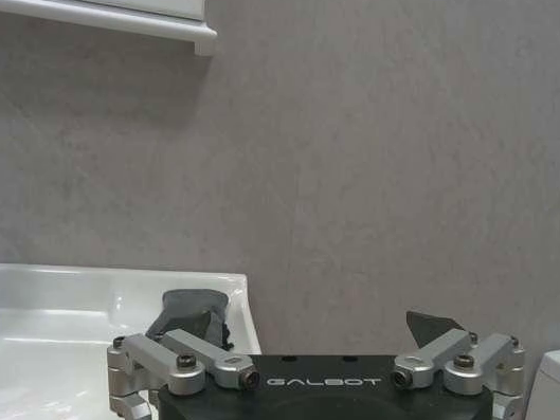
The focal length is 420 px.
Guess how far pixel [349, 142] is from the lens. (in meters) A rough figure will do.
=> about 0.73 m
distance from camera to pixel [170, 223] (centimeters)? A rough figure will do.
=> about 69 cm
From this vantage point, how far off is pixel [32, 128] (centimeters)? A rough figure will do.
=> about 63 cm
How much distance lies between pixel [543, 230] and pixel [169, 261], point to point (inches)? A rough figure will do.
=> about 29 in
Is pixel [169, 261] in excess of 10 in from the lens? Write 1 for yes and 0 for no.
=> 1
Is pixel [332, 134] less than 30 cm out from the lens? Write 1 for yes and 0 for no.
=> 0
